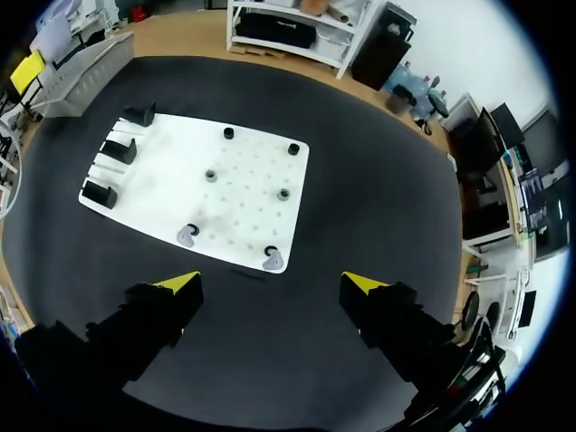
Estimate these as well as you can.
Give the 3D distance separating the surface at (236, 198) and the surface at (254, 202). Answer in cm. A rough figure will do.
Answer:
The straight-line distance between the surface at (236, 198) and the surface at (254, 202) is 2 centimetres.
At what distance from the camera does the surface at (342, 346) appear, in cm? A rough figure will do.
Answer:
The surface at (342, 346) has a depth from the camera of 18 centimetres.
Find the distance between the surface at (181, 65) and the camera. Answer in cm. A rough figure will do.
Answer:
From where the picture was taken, the surface at (181, 65) is about 24 centimetres away.
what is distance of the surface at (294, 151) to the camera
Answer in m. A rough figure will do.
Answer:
The distance from the camera to the surface at (294, 151) is 0.22 metres.
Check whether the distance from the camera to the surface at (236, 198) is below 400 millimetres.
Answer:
Yes.
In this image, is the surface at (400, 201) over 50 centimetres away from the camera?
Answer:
No.
